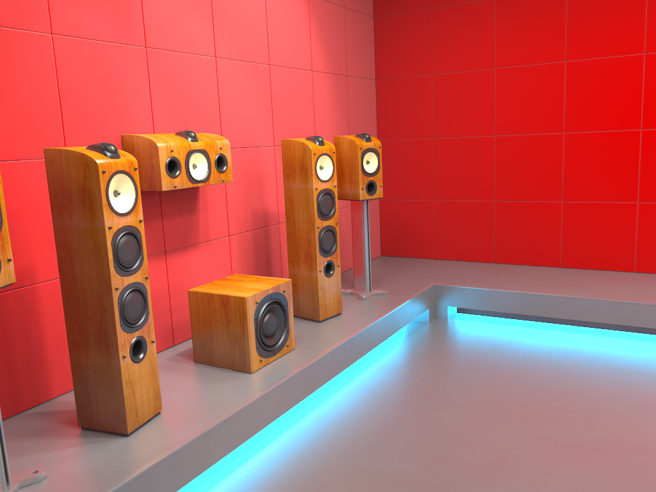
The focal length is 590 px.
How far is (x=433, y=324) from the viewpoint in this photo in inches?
160

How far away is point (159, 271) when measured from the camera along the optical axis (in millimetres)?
3003

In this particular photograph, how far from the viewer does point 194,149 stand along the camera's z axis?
2931 millimetres

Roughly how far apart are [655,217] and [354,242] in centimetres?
210

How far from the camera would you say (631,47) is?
3.98 metres

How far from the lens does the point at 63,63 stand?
8.14ft

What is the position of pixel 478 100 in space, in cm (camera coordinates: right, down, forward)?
(116, -112, 455)

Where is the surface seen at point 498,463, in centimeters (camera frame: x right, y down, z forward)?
(67, 85, 233)

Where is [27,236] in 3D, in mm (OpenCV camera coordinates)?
(-1201, -39, 2389)

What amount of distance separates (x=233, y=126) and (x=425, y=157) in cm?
196

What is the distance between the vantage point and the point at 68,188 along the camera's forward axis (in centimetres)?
205

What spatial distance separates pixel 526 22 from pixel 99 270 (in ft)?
11.7

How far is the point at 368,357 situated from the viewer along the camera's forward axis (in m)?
3.51

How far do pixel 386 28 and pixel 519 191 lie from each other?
1703 mm

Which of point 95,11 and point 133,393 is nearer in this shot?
point 133,393

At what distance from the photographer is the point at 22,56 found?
2331 millimetres

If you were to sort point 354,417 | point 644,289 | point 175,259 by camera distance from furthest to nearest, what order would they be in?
point 644,289
point 175,259
point 354,417

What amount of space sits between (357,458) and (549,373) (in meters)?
1.31

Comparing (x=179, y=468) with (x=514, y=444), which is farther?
(x=514, y=444)

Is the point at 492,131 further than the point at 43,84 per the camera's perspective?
Yes

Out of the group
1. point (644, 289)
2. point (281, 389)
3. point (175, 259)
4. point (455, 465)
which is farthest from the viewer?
point (644, 289)

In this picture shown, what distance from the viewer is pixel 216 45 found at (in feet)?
10.7

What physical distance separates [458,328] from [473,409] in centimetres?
122
